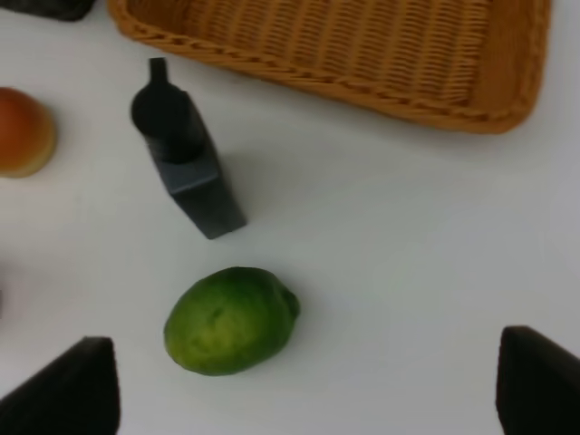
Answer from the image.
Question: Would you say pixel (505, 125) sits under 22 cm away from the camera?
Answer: no

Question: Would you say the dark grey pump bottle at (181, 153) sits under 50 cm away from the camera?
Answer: yes

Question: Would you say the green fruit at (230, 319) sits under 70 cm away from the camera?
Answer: yes

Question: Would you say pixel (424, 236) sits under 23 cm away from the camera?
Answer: no

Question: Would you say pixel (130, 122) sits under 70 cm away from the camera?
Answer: yes

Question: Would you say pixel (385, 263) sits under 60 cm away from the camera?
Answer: yes

